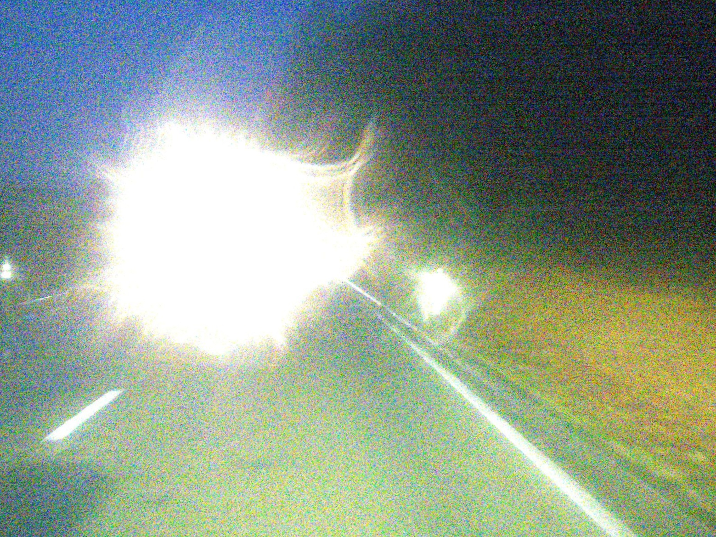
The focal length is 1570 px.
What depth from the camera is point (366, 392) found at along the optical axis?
16297 millimetres

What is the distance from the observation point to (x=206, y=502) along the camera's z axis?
30.4ft

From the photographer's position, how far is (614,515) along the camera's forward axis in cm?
907

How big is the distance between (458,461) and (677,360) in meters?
4.57

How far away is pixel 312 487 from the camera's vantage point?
9.96 meters

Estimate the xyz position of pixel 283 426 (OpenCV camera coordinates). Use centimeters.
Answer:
(-65, 135, 1357)

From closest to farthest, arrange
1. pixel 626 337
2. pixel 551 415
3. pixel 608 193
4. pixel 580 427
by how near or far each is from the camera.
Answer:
pixel 580 427 < pixel 551 415 < pixel 626 337 < pixel 608 193

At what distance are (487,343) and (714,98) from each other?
5.79m

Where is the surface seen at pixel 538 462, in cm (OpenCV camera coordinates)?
(129, 138, 1127)

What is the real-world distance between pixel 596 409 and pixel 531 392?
2001 mm

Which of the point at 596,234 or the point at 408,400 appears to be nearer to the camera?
the point at 408,400

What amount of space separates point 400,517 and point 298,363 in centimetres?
1049

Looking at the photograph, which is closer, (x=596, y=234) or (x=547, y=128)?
(x=596, y=234)

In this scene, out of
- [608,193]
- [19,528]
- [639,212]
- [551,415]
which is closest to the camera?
[19,528]

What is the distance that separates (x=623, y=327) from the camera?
61.6ft

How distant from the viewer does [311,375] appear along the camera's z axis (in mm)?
18183

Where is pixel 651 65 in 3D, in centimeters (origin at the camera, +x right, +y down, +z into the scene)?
(533, -366, 2864)

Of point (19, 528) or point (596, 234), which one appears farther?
point (596, 234)

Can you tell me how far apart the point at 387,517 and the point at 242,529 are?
824 mm

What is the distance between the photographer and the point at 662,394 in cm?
1411

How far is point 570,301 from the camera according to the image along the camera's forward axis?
2398cm

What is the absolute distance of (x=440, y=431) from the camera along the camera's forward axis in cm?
1288

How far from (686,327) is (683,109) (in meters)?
9.74
